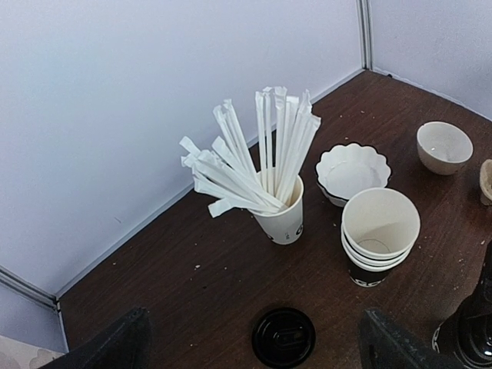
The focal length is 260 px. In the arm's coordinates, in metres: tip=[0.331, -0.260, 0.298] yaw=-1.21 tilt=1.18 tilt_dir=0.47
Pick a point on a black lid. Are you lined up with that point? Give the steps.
Black lid: pixel (284, 334)
Spot straight below the gripper: (310, 365)
Error right in the picture ~ -0.032 m
Error up in the picture ~ 0.047 m
Picture right, in the arm's axes = (cos(yaw), sin(yaw)) = (cos(-1.21), sin(-1.21)) = (0.353, -0.936)
Picture up, in the arm's axes = (-sin(yaw), cos(yaw)) = (0.936, 0.353)
Move = error right * picture right + error up * picture up = -0.032 * (0.353, -0.936) + 0.047 * (0.936, 0.353) = (0.033, 0.047) m
Goal = tip + move = (0.331, -0.260) + (0.033, 0.047) = (0.364, -0.213) m
Distance to move = sqrt(0.033**2 + 0.047**2) = 0.057 m
Lined up (within 0.02 m)? 0.057 >= 0.02, so no
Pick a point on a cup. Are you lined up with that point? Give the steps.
Cup: pixel (282, 227)
Spot straight below the gripper: (310, 365)
Error right in the picture ~ -0.018 m
Error up in the picture ~ 0.188 m
Picture right, in the arm's axes = (cos(yaw), sin(yaw)) = (cos(-1.21), sin(-1.21)) = (0.353, -0.936)
Picture up, in the arm's axes = (-sin(yaw), cos(yaw)) = (0.936, 0.353)
Move = error right * picture right + error up * picture up = -0.018 * (0.353, -0.936) + 0.188 * (0.936, 0.353) = (0.170, 0.083) m
Goal = tip + move = (0.331, -0.260) + (0.170, 0.083) = (0.501, -0.177) m
Distance to move = sqrt(0.170**2 + 0.083**2) = 0.189 m
Lined up (within 0.02 m)? 0.189 >= 0.02, so no
